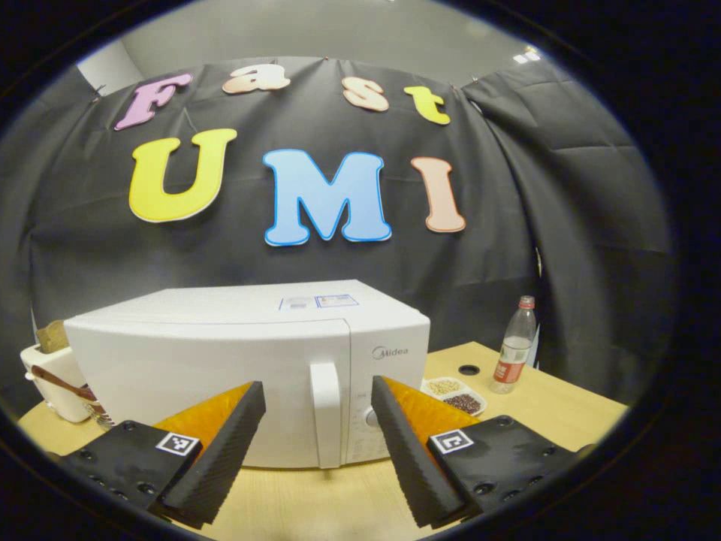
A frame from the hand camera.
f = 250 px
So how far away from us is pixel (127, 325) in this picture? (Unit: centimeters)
13.6 centimeters
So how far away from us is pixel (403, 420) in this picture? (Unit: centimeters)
8.9 centimeters
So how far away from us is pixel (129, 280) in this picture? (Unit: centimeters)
41.9 centimeters
